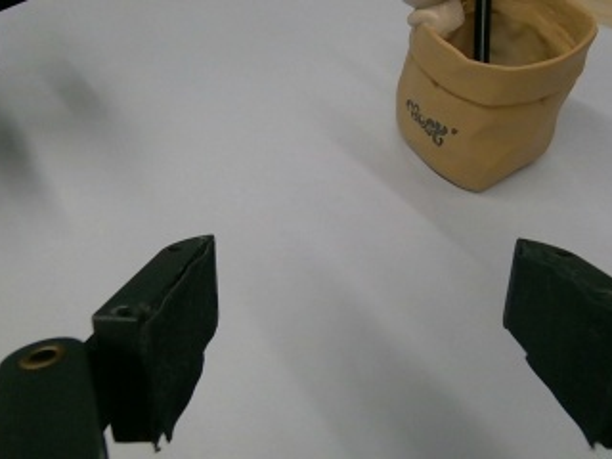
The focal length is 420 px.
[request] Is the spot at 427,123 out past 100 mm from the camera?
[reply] yep
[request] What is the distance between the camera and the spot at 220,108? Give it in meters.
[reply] Maybe 0.303 m.
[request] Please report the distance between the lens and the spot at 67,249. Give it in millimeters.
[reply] Depth: 252 mm.
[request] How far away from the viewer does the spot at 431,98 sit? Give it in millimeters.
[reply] About 197 mm from the camera.
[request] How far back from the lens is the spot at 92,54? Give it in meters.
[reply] Approximately 0.380 m.
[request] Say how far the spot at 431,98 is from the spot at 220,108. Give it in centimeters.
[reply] Around 16.3 cm.
